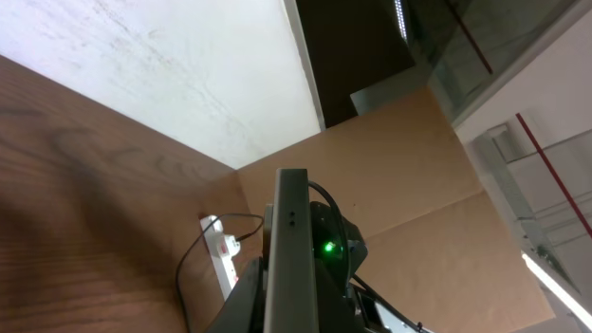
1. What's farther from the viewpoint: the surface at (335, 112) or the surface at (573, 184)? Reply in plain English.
Looking at the surface at (335, 112) and the surface at (573, 184), the one further back is the surface at (573, 184).
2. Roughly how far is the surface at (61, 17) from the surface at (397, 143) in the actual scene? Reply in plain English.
In the real scene, the surface at (61, 17) and the surface at (397, 143) are separated by 920 mm, point to point.
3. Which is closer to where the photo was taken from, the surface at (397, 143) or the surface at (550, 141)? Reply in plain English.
In the comparison between the surface at (397, 143) and the surface at (550, 141), the closer to the camera is the surface at (397, 143).
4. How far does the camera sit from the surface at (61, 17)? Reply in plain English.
In this image, the depth of the surface at (61, 17) is roughly 365 mm.
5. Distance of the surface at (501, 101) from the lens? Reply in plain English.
In this image, the depth of the surface at (501, 101) is roughly 2073 mm.
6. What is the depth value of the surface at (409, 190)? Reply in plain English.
Seen from the camera, the surface at (409, 190) lies at a depth of 991 mm.
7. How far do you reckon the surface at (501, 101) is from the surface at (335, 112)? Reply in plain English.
The segment joining the surface at (501, 101) and the surface at (335, 112) has a length of 1600 mm.
